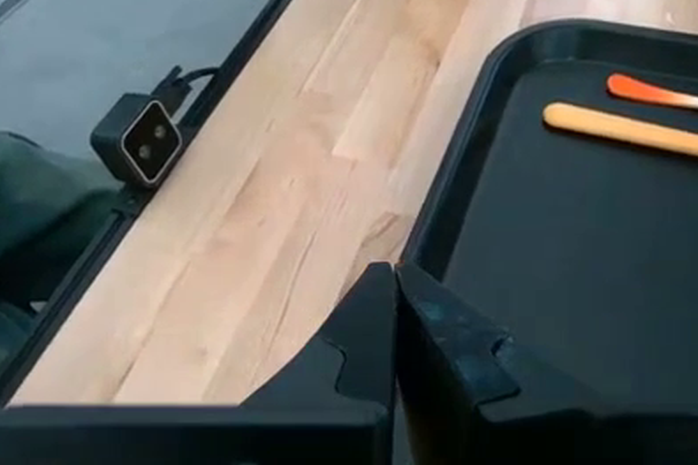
1. The fork at (x=628, y=87), left of the hand or right of it?
The lateral correction needed for the fork at (x=628, y=87) is to the right.
2. Please tell me the depth of the fork at (x=628, y=87) as seen from the camera. Report lengths in centimeters.
The distance between the camera and the fork at (x=628, y=87) comes out to 38.5cm.
